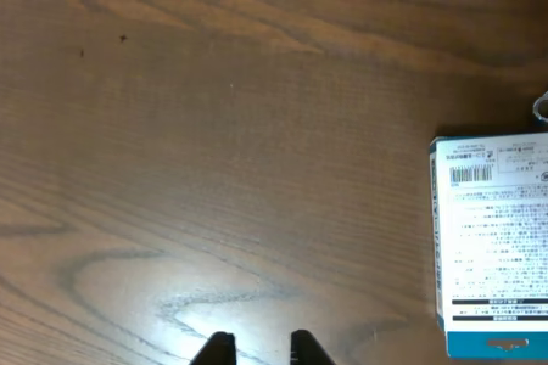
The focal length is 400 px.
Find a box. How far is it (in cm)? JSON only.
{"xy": [496, 174], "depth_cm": 25.8}
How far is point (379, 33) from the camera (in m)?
0.290
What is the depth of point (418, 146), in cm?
28.7
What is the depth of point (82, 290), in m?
0.333
